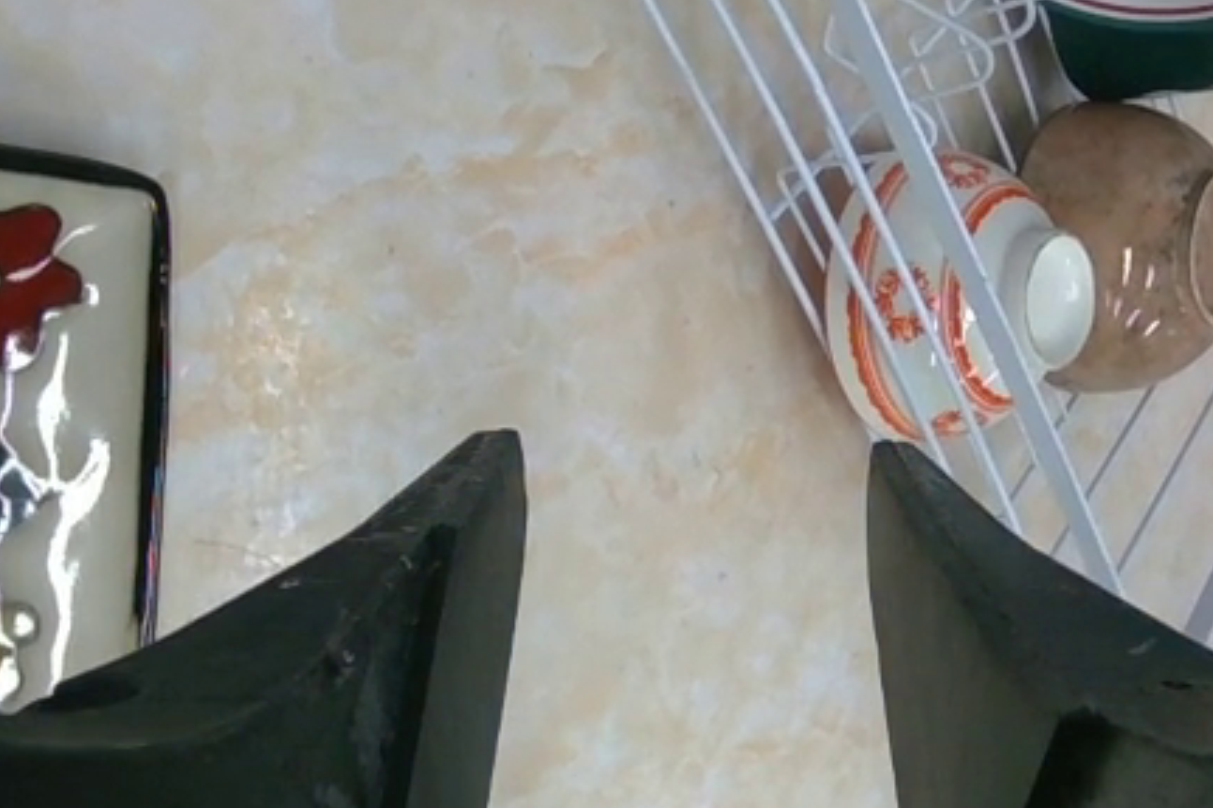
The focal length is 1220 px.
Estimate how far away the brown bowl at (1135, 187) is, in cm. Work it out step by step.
Real size: about 11.6 cm
Edge pixels: (1127, 105), (1162, 379)
Size in pixels = sqrt((1162 - 1127)^2 + (379 - 105)^2) = 276 px
Depth = focal length * real size / size in pixels = 1220 * 11.6 / 276 = 51.3 cm
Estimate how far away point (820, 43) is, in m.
0.467
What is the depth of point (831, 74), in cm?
47.0
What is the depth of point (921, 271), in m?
0.410
